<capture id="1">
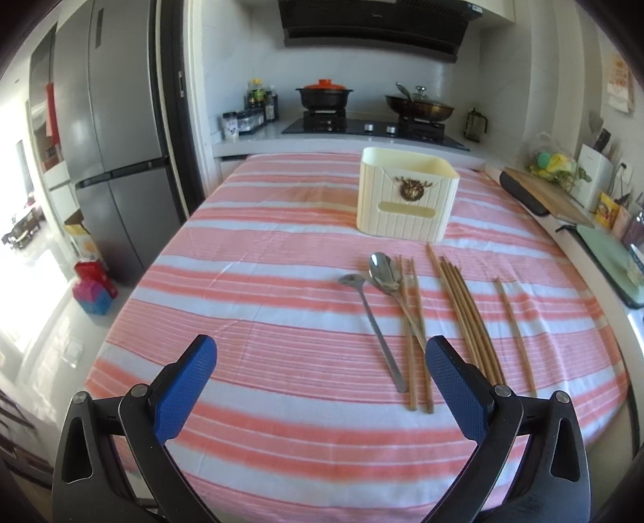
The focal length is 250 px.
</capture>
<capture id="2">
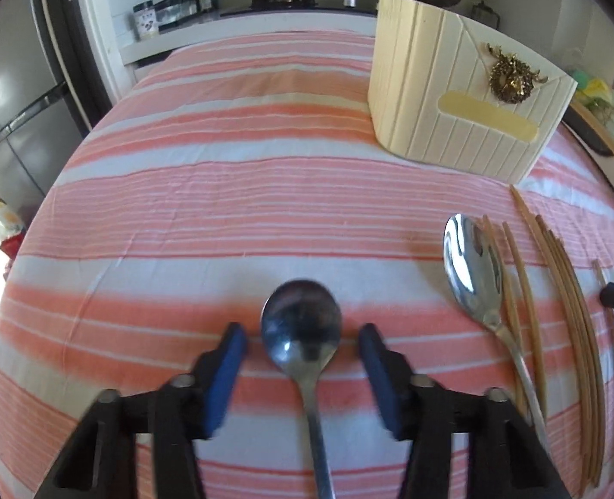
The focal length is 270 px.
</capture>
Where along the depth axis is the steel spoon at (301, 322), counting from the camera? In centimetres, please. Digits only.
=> 10
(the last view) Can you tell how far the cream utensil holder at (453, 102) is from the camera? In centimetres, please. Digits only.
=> 14
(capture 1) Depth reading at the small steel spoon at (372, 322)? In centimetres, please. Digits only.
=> 28
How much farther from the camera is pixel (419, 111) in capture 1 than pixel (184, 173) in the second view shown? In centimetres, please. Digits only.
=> 63
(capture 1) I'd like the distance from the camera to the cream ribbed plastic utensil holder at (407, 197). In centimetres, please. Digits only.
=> 36
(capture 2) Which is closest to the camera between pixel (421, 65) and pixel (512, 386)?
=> pixel (512, 386)
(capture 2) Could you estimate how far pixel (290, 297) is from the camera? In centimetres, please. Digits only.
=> 11
